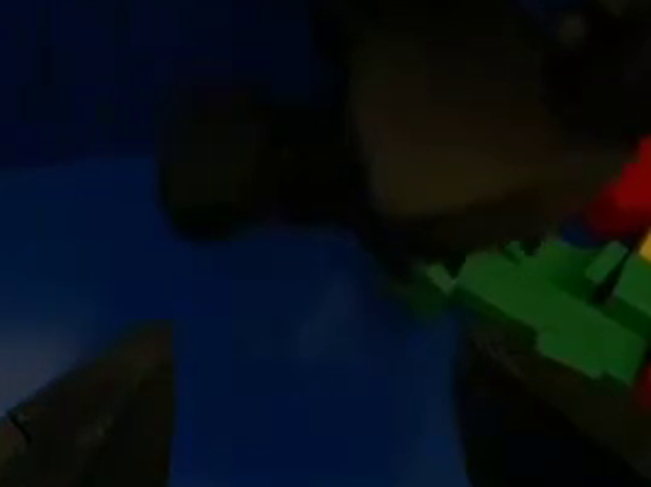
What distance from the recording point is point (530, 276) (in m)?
0.39

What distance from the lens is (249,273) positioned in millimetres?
373

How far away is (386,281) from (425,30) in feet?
0.65

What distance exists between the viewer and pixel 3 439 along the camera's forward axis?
68 mm

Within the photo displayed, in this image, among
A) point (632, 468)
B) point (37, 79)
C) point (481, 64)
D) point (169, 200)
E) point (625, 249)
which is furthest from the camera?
point (625, 249)

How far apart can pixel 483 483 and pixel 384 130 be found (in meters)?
0.12

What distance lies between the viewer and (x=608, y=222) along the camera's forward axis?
42.2cm

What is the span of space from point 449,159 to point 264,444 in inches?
7.07

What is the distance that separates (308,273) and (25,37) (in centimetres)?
16.7

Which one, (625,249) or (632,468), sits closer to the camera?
(632,468)

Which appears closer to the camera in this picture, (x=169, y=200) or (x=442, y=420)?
(x=169, y=200)

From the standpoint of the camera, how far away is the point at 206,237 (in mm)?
267

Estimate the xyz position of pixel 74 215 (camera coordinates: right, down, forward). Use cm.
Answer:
(-12.1, -1.3, 36.6)

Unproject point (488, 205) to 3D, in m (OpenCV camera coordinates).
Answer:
(0.038, -0.009, 0.192)

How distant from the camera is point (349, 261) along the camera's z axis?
15.33 inches

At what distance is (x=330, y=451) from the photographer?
0.33 metres

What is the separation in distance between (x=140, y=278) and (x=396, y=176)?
19.6cm

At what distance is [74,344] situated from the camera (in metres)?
0.33

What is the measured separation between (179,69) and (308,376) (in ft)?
0.50

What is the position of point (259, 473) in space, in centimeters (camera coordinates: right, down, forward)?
(-2.8, 9.3, 32.2)

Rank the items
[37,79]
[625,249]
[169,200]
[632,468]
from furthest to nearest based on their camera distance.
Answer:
[625,249], [37,79], [169,200], [632,468]

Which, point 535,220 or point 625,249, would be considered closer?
point 535,220

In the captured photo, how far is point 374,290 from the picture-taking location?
0.38 meters
